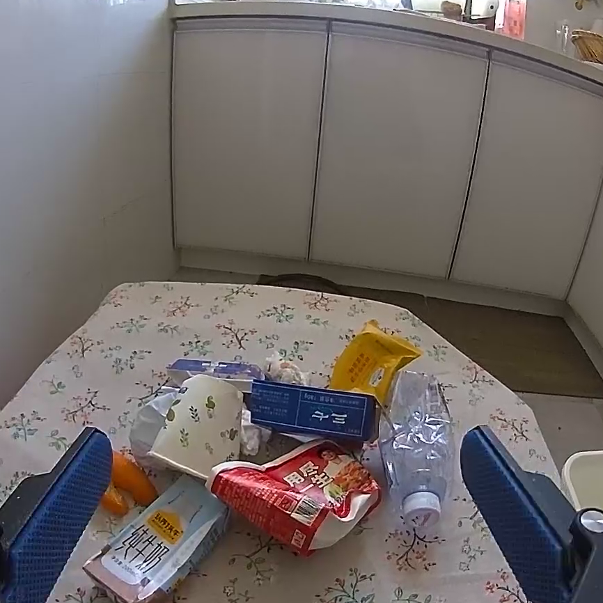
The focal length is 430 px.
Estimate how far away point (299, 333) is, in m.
0.559
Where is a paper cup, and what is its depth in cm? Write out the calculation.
Position in the image: (198, 438)
Endpoints: (167, 411), (240, 442)
Span in the image = √((240 - 167)² + (442 - 411)²) = 79 px
Actual span ≈ 6.5 cm
Depth = focal length × actual span / span in the image = 430 × 6.5 / 79 = 35.4 cm
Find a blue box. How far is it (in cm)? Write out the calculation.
Position in the image: (283, 406)
Endpoints: (309, 432), (315, 388)
Span in the image = √((315 - 309)² + (432 - 388)²) = 44 px
Actual span ≈ 3.9 cm
Depth = focal length × actual span / span in the image = 430 × 3.9 / 44 = 38.1 cm
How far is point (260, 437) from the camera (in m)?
0.404
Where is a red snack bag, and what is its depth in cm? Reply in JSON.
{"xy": [306, 498], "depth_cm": 27.7}
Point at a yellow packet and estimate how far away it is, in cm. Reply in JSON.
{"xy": [372, 359], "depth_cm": 48.6}
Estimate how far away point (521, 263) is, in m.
1.099
